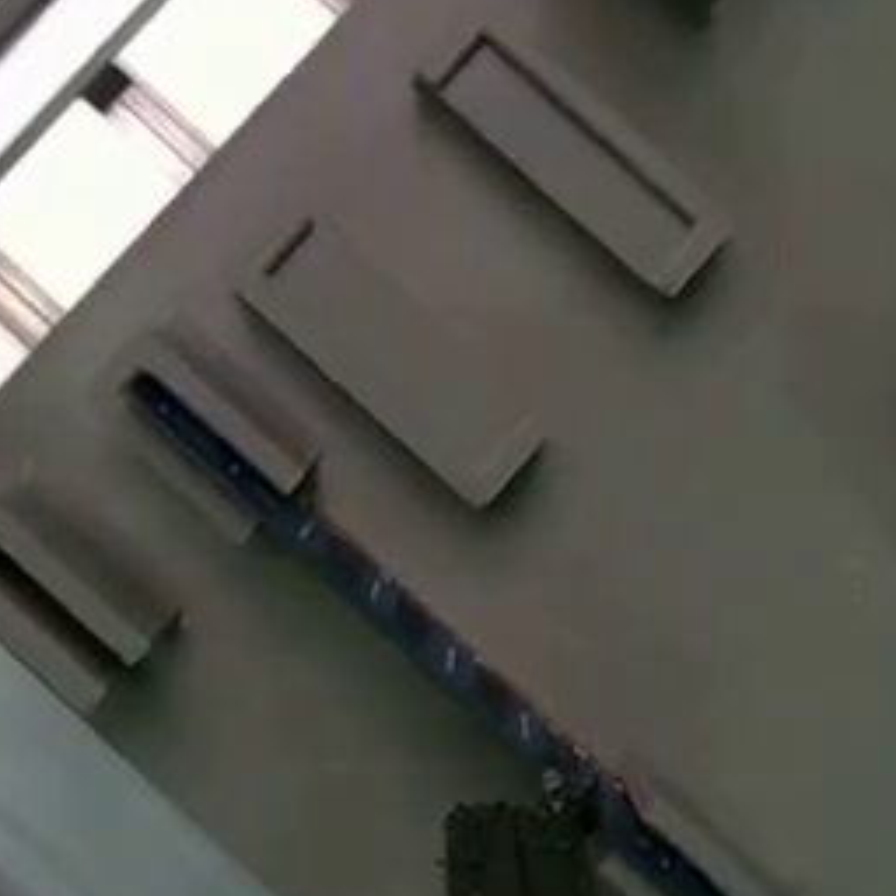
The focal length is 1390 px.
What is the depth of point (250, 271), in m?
0.230
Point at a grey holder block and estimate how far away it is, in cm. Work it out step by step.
Pixel: (519, 103)
Edge pixels: (460, 51), (706, 265)
Size in pixels = sqrt((706 - 460)**2 + (265 - 51)**2) = 326 px
True size ~ 5.5 cm
Depth = focal length * true size / size in pixels = 1390 * 5.5 / 326 = 23.5 cm
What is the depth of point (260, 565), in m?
0.239
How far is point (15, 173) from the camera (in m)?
0.247
